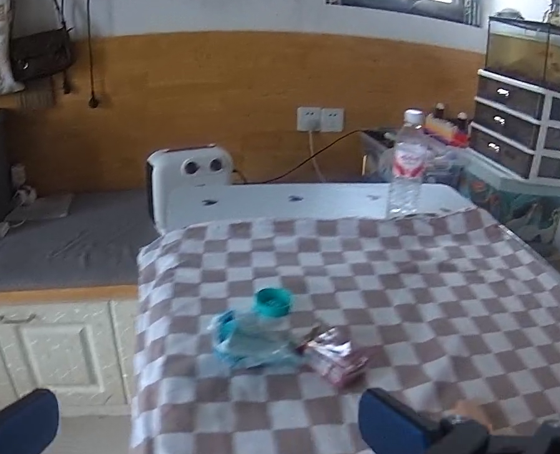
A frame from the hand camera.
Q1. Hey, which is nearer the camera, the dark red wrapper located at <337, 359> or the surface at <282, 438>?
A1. the surface at <282, 438>

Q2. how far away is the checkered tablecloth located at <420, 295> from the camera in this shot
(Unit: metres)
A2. about 0.656 metres

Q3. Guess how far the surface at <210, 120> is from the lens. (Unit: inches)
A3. about 60.4 inches

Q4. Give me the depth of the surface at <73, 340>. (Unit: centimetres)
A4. about 112.6 centimetres

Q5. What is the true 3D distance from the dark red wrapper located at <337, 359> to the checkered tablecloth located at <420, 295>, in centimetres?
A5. about 22.3 centimetres

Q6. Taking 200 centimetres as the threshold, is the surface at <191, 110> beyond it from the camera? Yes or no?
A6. no

